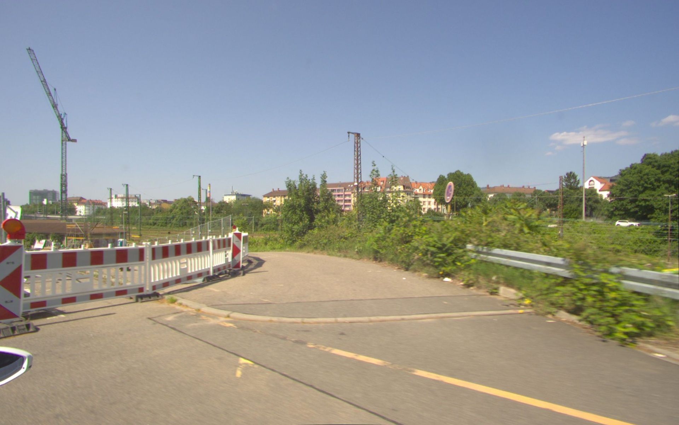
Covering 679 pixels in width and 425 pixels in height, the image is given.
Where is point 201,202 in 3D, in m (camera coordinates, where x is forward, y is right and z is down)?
(71.86, -28.68, -3.23)

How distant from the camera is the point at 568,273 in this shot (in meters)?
5.77

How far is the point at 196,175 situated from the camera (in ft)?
233

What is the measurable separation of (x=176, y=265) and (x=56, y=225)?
8485 cm

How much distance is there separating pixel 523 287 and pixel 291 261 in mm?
8642

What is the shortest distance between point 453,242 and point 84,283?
9.46 metres

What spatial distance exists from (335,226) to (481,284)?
13332 mm

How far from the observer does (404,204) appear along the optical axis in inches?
666

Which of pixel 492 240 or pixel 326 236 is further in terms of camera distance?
pixel 326 236

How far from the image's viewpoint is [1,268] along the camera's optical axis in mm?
4852

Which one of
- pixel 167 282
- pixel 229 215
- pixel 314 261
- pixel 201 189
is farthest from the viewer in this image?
pixel 201 189

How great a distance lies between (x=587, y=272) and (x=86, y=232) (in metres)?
81.3

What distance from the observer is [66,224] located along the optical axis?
75.3m

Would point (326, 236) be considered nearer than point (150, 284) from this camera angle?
No

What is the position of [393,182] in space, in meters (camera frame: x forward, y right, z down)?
(17.37, 2.67, -1.75)

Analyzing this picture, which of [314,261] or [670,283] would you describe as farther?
[314,261]

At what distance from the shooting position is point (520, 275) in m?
6.72

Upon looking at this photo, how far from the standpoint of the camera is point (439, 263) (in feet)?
28.6

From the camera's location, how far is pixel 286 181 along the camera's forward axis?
24959 mm

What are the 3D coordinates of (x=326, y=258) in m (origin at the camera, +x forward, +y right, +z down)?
(14.43, -0.57, 1.58)

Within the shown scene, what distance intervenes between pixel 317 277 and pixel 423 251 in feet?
9.82

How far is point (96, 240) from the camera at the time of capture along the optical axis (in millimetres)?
69261

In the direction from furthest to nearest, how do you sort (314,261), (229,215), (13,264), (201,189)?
(201,189)
(229,215)
(314,261)
(13,264)
